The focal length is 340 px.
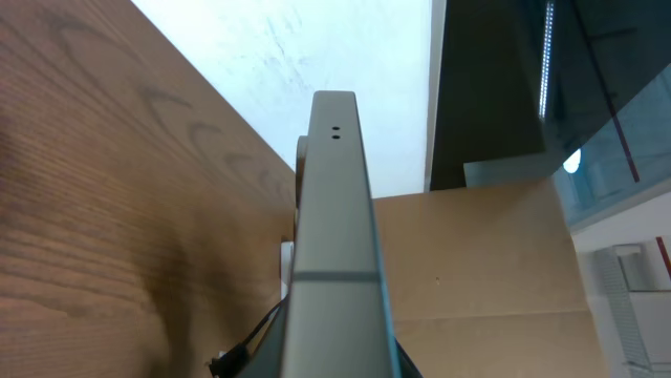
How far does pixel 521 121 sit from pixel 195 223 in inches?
29.37

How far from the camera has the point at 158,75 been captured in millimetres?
439

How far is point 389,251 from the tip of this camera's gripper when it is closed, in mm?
1074

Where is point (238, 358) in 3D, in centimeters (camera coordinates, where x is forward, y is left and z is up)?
(38.1, 11.2, -19.0)

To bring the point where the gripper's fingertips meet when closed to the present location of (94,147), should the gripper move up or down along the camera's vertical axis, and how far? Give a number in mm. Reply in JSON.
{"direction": "up", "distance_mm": 75}

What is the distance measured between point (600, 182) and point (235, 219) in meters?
2.854

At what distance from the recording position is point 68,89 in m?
0.312

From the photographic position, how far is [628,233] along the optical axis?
232.9 cm

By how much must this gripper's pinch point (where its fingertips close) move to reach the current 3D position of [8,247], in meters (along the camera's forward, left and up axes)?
(0.156, 0.244, -0.009)

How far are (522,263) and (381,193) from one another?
0.482 metres

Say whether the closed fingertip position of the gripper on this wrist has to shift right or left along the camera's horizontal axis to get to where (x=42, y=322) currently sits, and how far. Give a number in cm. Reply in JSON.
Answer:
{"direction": "left", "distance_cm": 23.4}

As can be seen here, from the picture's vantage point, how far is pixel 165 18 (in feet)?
1.411

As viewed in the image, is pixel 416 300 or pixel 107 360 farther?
pixel 416 300

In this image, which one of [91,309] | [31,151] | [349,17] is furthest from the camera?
[349,17]

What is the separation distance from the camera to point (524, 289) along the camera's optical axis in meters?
0.979

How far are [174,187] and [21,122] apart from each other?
185 millimetres

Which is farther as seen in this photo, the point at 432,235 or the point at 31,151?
the point at 432,235

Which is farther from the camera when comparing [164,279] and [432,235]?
[432,235]

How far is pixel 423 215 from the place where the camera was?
114.5 centimetres

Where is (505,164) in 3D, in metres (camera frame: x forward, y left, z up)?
(1.012, -0.500, 0.076)

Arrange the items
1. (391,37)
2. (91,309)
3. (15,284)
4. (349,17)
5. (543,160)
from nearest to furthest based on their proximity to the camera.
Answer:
(15,284) → (91,309) → (349,17) → (391,37) → (543,160)

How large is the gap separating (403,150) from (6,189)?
73.6cm

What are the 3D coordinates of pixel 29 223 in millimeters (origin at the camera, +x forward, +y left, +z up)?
(267, 244, -26)

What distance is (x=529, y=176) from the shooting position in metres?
1.088

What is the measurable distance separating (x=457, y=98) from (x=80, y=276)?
68.1cm

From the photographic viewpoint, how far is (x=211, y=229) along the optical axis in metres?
0.517

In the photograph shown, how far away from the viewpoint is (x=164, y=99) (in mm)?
443
